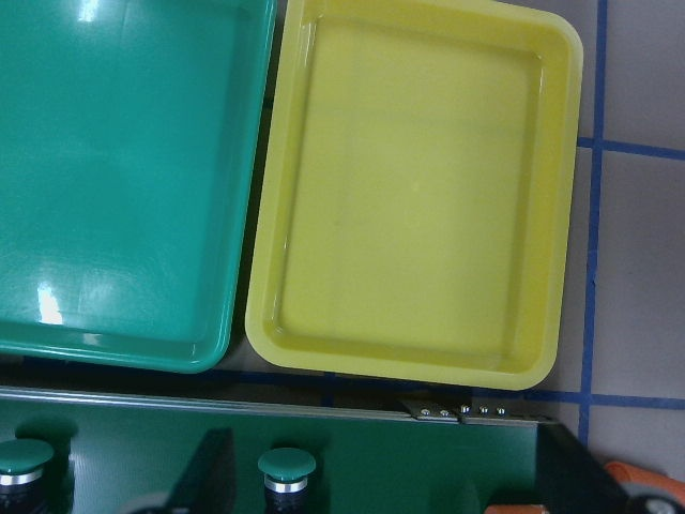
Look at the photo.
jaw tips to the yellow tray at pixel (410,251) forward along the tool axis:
28.7 centimeters
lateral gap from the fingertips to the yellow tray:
4.5 centimeters right
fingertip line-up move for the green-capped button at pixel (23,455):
22.3 centimeters left, 9.0 centimeters down
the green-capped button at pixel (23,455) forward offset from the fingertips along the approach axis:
15.4 centimeters
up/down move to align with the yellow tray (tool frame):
3.2 centimeters up
